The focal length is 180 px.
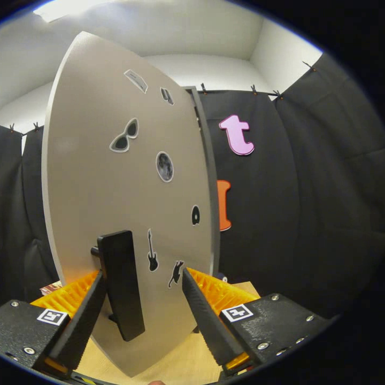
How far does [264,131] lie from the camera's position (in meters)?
0.958

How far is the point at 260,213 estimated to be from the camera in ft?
3.033

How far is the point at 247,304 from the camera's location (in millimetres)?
76

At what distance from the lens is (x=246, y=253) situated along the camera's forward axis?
2.980 feet

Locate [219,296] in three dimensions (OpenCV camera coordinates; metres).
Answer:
(0.024, 0.079, 0.100)

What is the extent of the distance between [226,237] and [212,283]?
841mm

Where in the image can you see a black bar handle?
[120,283]

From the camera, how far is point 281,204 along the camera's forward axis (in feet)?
3.037

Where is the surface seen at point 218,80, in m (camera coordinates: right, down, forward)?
(0.314, -1.115, 1.230)

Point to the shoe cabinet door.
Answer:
(96,176)

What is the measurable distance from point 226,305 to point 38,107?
2166 millimetres

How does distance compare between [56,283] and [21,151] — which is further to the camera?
[21,151]

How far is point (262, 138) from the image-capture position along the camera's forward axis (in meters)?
0.954

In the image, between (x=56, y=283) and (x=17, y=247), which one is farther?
(x=17, y=247)

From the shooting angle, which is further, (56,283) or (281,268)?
(281,268)

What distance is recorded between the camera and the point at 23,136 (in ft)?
2.688

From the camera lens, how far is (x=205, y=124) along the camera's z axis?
41.5 centimetres

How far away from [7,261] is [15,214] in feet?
1.240

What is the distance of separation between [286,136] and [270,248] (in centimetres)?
77.7
